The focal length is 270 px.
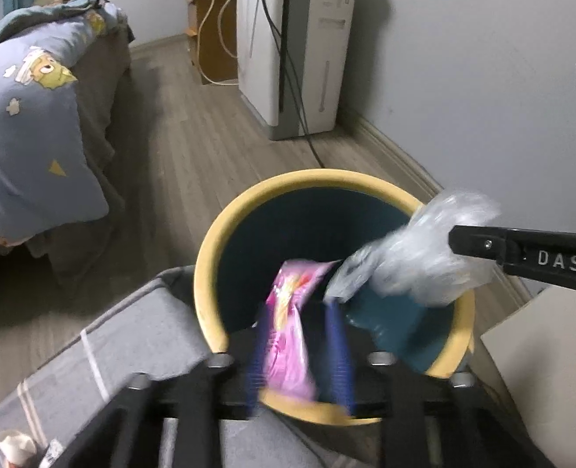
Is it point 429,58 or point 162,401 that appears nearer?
point 162,401

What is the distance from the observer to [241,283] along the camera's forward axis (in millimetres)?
287

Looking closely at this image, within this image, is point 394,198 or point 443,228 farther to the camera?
point 394,198

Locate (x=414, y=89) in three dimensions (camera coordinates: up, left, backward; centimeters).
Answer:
(36.8, -31.3, -55.8)

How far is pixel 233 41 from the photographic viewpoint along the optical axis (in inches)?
39.41

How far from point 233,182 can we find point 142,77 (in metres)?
1.305

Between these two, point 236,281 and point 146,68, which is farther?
point 146,68

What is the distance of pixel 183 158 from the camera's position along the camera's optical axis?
744 millimetres

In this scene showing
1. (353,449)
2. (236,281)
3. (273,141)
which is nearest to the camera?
(236,281)

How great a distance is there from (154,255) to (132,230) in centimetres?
10.7

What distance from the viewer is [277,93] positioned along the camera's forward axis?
2.255 feet

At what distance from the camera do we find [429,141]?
1.911 ft

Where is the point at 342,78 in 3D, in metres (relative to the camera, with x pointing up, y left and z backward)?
(0.479, -0.160, -0.719)

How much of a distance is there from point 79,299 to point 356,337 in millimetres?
611

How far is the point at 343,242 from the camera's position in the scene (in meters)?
0.366

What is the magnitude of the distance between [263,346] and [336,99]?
0.843 m

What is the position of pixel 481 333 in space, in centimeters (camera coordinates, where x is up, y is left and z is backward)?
(-20.8, -40.3, -43.3)

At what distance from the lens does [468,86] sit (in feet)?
1.365

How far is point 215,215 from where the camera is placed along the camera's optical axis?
23.90 inches

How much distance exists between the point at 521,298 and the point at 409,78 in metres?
0.594

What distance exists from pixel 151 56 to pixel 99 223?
2.058m

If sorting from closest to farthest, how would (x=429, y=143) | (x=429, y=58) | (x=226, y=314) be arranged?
(x=226, y=314) < (x=429, y=58) < (x=429, y=143)

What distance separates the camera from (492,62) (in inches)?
13.16
